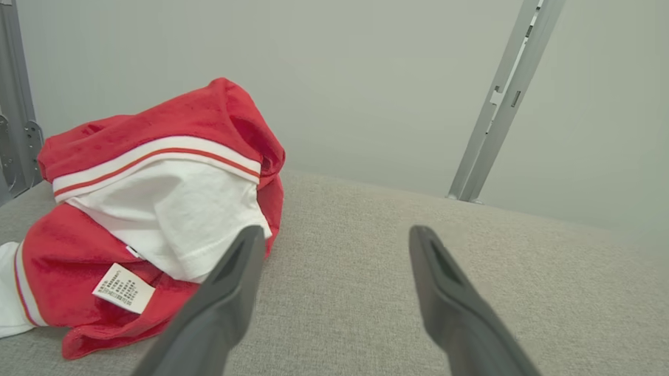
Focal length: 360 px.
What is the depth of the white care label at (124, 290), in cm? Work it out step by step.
True span ≈ 3.0 cm
Endpoints: (103, 277), (146, 303)
Span in pixels = √((146 − 103)² + (303 − 277)²) = 50 px
Depth = focal length × true span / span in pixels = 360 × 3.0 / 50 = 21.6 cm
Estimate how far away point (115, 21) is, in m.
0.69
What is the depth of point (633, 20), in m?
0.67
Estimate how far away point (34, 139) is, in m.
0.78
